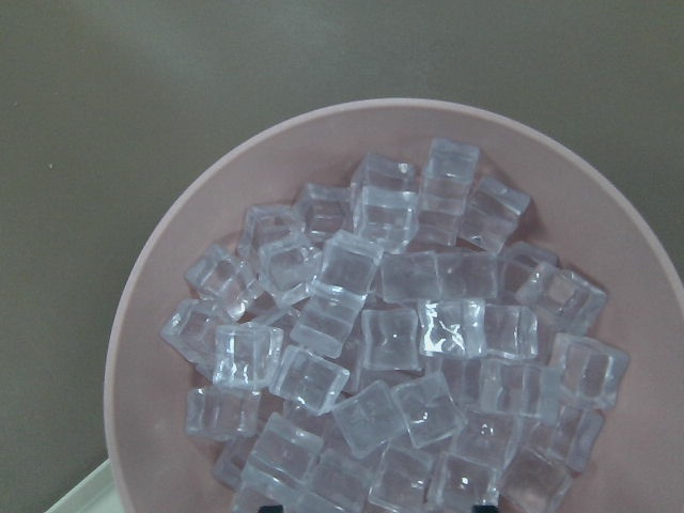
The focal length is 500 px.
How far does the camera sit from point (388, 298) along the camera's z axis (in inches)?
8.11

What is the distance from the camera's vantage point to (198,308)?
0.208 metres

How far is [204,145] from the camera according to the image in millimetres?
311

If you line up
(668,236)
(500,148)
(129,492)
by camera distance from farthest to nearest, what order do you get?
1. (668,236)
2. (500,148)
3. (129,492)

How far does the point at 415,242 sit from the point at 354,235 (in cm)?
2.8

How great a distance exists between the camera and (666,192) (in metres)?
0.273

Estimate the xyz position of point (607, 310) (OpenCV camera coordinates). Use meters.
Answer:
(0.107, 0.021, 0.200)

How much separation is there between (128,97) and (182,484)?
0.249 m

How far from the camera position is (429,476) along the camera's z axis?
197mm

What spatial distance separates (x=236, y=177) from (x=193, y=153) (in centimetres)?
12.5

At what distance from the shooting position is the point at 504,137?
0.190 metres

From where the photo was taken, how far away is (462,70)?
0.306m

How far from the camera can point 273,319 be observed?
0.212m

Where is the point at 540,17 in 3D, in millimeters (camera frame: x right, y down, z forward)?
(123, -151, 310)

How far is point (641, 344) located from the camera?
0.184 metres

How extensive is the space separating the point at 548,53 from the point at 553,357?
0.647 feet

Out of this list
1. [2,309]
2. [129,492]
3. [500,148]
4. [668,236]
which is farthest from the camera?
[2,309]

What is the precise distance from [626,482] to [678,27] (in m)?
0.270

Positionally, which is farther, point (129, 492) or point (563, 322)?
point (563, 322)

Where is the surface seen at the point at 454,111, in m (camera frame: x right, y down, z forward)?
(0.043, -0.056, 0.189)

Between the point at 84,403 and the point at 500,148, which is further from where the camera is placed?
the point at 84,403

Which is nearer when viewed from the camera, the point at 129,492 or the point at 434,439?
the point at 129,492

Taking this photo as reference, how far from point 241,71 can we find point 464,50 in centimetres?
14.2
